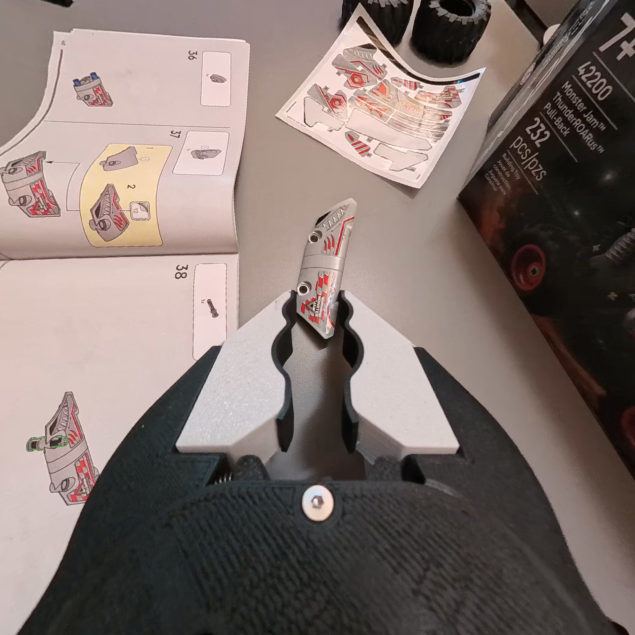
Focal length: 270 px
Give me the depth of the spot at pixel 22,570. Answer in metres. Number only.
0.111
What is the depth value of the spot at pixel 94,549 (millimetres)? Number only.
47
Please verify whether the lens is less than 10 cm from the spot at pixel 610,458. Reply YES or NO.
NO.
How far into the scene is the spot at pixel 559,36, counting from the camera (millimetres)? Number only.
148
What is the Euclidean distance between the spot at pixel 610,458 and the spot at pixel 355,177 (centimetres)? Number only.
22.0
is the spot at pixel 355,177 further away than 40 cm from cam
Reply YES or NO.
NO.
